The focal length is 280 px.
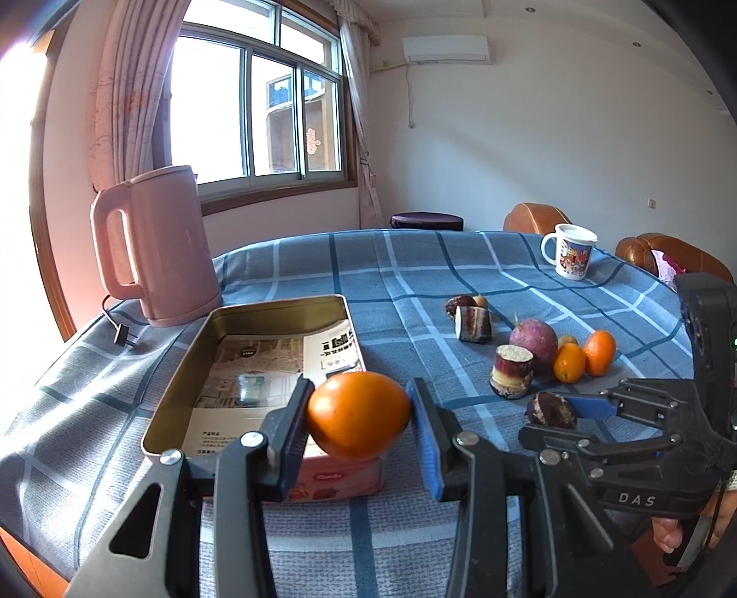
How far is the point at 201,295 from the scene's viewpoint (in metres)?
0.376

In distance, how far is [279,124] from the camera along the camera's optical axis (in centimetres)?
148.4

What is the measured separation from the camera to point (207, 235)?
1.115 m

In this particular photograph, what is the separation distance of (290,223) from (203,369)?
1.566 metres

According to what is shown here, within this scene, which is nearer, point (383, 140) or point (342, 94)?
point (342, 94)

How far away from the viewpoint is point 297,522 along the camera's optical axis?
0.128 metres

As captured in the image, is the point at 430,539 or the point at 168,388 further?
the point at 168,388

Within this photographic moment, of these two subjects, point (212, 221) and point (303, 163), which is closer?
point (212, 221)

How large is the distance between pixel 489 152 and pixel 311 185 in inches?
64.30

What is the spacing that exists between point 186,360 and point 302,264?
1.031 feet

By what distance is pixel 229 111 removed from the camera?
3.609ft

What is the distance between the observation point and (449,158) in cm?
221.2

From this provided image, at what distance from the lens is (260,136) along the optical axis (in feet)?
4.512

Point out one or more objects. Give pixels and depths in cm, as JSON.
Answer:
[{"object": "orange", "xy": [358, 415], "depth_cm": 8.9}, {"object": "dark chestnut", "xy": [548, 409], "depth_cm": 14.2}]

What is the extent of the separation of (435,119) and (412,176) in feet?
2.087

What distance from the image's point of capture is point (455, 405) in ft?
0.681

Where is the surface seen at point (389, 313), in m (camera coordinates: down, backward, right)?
(-0.001, -0.354, 0.037)

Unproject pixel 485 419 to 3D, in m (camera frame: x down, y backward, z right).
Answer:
(0.080, -0.190, 0.096)
